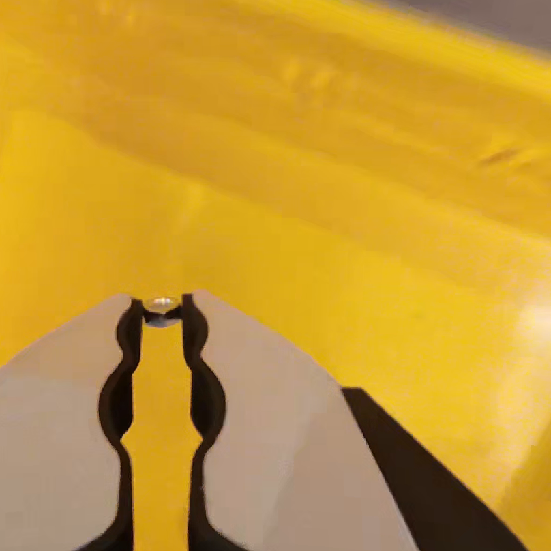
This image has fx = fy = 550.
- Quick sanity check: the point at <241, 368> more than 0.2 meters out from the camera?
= No
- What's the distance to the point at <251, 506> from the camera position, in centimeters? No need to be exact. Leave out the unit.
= 7
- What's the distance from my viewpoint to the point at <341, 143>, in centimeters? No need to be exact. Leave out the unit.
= 18
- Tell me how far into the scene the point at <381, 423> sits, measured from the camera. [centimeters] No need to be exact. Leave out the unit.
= 9
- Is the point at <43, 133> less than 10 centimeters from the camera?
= No
